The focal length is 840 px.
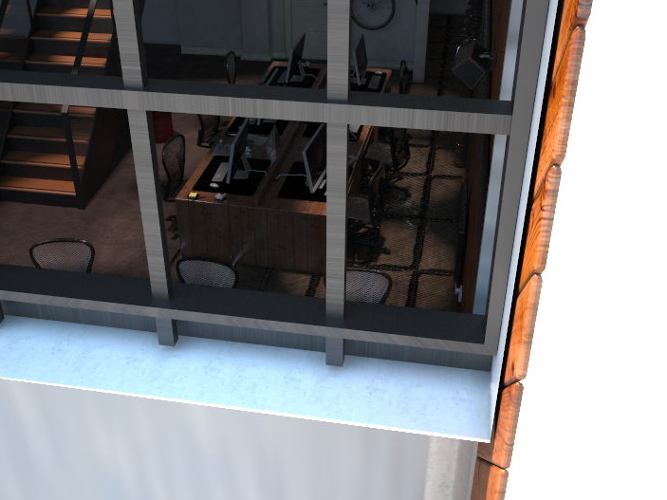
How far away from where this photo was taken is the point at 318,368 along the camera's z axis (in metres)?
3.01

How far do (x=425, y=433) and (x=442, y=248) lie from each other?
679 centimetres

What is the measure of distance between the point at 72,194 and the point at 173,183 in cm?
138

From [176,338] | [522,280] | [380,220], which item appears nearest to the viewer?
[522,280]

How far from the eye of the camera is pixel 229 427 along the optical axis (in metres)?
3.74

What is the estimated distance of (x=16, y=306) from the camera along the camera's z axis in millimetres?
3220

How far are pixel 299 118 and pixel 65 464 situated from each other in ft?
8.13

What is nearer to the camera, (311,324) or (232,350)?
(311,324)

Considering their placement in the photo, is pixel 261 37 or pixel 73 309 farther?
pixel 261 37

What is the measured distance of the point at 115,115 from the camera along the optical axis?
35.5 feet

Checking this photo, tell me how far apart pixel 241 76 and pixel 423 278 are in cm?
618

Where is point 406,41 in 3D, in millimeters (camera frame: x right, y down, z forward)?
(1185, -3396, 13740)

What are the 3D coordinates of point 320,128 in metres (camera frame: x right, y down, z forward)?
(-0.14, -1.30, 9.02)

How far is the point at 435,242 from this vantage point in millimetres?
9557

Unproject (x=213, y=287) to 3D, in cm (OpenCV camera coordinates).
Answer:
(-43, 14, 300)

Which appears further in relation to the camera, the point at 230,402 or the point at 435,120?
the point at 230,402

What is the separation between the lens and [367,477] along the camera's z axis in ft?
12.4

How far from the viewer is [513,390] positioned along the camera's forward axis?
7.55 ft

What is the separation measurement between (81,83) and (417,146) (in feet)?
30.5

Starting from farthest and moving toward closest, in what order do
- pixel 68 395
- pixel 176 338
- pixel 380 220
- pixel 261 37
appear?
pixel 261 37
pixel 380 220
pixel 68 395
pixel 176 338

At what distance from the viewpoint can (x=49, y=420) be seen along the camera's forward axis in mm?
3915

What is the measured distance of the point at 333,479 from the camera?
3810mm

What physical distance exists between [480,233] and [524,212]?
6.55 feet
